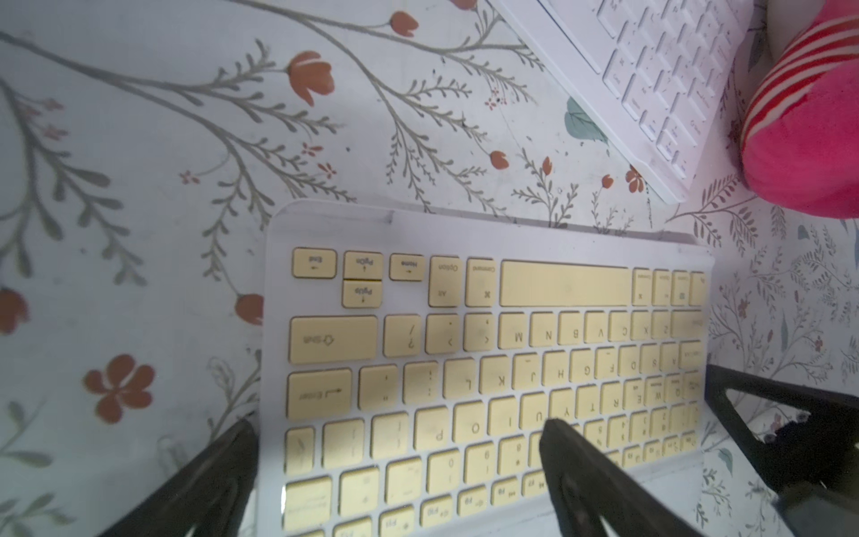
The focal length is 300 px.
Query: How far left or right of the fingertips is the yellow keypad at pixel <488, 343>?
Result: right by 31 mm
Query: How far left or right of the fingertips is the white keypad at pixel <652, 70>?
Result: right by 124 mm
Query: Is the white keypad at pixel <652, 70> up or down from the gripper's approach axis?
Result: up
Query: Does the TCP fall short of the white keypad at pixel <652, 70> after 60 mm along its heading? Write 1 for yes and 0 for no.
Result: 1
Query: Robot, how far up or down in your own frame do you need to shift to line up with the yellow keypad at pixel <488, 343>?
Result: up by 9 mm
